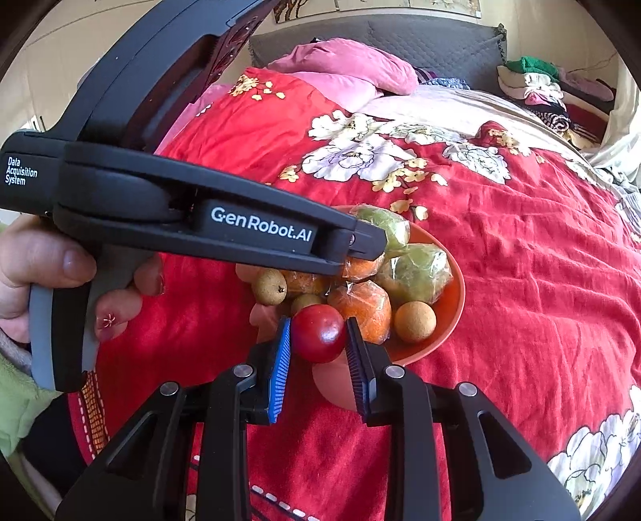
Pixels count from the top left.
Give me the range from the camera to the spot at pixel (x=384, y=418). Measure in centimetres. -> 6.2 cm
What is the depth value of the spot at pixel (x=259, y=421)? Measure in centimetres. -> 6.2 cm
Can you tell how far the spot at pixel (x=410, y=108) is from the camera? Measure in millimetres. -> 602 mm
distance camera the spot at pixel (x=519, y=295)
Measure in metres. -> 0.131 m
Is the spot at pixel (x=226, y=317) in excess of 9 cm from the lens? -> yes
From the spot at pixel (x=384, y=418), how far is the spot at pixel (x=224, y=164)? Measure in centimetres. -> 38.2 cm
